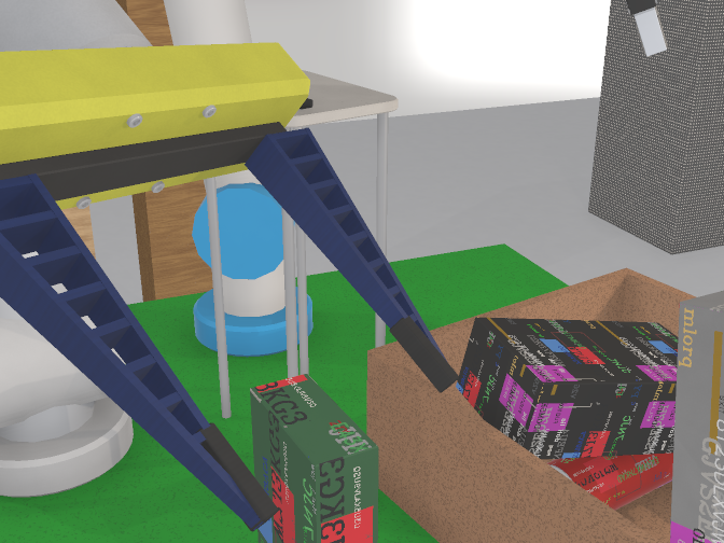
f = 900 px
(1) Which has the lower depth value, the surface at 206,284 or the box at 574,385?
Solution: the box at 574,385
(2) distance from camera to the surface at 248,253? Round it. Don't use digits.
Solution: ninety centimetres
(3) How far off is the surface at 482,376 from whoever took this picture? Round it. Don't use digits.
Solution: sixty-six centimetres
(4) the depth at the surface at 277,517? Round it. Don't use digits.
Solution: fifty-three centimetres
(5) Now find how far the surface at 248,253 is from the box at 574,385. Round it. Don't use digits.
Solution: forty centimetres
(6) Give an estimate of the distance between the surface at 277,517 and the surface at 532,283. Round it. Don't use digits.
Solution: sixty-five centimetres
